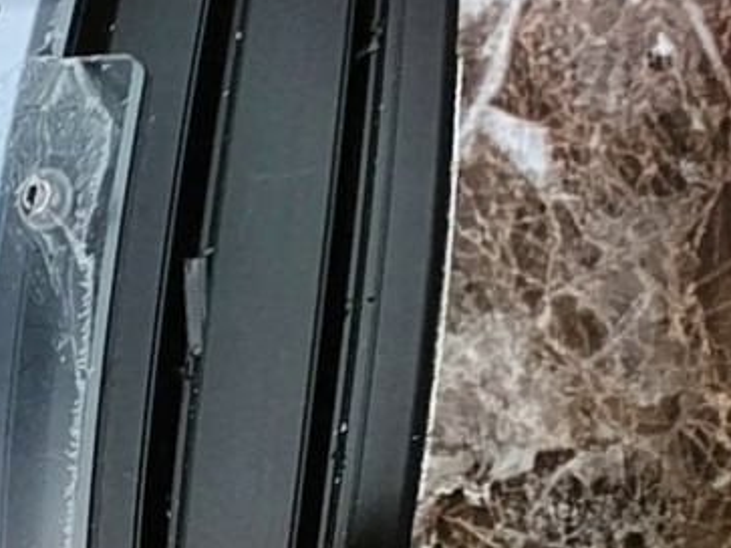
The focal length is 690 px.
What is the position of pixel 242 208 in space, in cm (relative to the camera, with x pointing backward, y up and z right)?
(-12.0, 1.2, -2.2)

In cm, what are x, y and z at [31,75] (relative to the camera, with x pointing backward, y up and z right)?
(-12.7, 4.1, -6.9)

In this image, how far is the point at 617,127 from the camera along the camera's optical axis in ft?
0.37

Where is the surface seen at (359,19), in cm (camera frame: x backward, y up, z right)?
(-12.1, 4.7, -0.1)

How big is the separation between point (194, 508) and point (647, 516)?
78mm

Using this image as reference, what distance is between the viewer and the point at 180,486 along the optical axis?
0.12m

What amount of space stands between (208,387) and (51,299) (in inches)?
1.39

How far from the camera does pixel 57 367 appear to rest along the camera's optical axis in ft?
0.39

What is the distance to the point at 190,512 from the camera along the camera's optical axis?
4.57 inches

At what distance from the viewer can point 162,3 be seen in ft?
0.42

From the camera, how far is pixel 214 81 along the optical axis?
0.406 feet

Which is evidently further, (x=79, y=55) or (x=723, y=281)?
(x=79, y=55)

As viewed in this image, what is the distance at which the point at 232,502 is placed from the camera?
11.5 cm

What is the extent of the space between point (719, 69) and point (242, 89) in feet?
0.29

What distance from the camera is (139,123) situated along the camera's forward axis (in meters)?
0.12

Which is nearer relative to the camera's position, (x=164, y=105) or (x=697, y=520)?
(x=697, y=520)

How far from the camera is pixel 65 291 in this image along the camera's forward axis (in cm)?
12.1

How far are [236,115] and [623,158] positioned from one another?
6.9cm

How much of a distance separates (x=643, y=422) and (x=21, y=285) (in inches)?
4.57

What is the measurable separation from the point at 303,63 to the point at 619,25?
58 mm
